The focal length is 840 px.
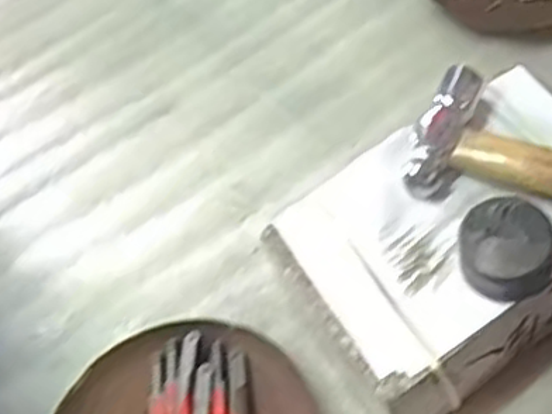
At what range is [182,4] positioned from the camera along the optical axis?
1.806 ft

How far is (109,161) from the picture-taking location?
0.489 metres

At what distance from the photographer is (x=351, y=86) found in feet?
1.572

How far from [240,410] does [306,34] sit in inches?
9.22

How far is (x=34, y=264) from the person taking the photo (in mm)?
461

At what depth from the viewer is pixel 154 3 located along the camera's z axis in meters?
0.553

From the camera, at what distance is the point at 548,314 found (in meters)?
0.346

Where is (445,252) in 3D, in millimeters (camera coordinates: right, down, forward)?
(69, 18, 340)

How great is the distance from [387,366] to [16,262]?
0.735 feet

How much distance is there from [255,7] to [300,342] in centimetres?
23.4

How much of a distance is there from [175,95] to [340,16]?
0.342 ft

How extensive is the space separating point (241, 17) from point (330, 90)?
89mm

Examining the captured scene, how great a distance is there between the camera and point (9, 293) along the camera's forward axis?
453 mm

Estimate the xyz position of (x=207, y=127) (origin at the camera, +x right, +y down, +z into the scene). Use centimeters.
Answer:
(-3.4, -4.2, 48.6)

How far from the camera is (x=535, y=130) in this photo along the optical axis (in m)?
0.363

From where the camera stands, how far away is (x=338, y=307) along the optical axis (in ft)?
1.111

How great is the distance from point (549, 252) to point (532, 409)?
0.075 meters

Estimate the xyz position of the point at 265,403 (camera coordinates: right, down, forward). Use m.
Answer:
(-0.004, 0.087, 0.376)

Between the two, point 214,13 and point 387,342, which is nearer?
point 387,342

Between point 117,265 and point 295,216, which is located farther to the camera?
point 117,265

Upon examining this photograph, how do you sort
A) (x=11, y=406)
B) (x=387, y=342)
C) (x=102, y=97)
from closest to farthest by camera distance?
(x=387, y=342) < (x=11, y=406) < (x=102, y=97)

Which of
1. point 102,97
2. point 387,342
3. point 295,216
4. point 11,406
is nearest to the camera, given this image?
point 387,342
